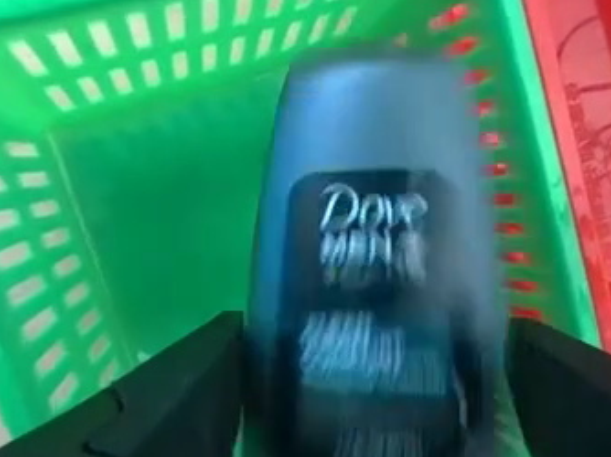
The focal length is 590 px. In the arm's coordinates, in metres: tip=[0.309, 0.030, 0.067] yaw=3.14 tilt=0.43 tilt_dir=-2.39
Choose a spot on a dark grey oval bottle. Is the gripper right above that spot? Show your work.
Dark grey oval bottle: pixel (372, 267)
Where the gripper would land: (378, 339)
Gap right in the image ≈ -0.009 m
Gap up in the image ≈ 0.015 m
Image right, in the arm's axes = (cos(yaw), sin(yaw)) = (cos(3.14), sin(3.14)) = (-1.000, 0.002)
Image up, in the arm's axes = (-sin(yaw), cos(yaw)) = (-0.002, -1.000)
Move = gap right · image right + gap up · image up = -0.009 · (-1.000, 0.002) + 0.015 · (-0.002, -1.000) = (0.009, -0.015) m
New position = tip + move = (0.309, 0.030) + (0.009, -0.015) = (0.318, 0.015) m
Distance to move = √(0.009² + (-0.015)²) = 0.017 m
Lined up (within 0.02 m)? 0.017 < 0.02, so yes
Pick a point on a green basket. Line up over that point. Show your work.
Green basket: pixel (63, 139)
Where the gripper would land: (378, 339)
Gap right in the image ≈ -0.059 m
Gap up in the image ≈ 0.041 m
Image right, in the arm's axes = (cos(yaw), sin(yaw)) = (cos(3.14), sin(3.14)) = (-1.000, 0.002)
Image up, in the arm's axes = (-sin(yaw), cos(yaw)) = (-0.002, -1.000)
Move = gap right · image right + gap up · image up = -0.059 · (-1.000, 0.002) + 0.041 · (-0.002, -1.000) = (0.059, -0.041) m
New position = tip + move = (0.309, 0.030) + (0.059, -0.041) = (0.368, -0.011) m
Distance to move = √(0.059² + (-0.041)²) = 0.072 m
Lined up before moving (within 0.02 m)? 0.072 ≥ 0.02, so no
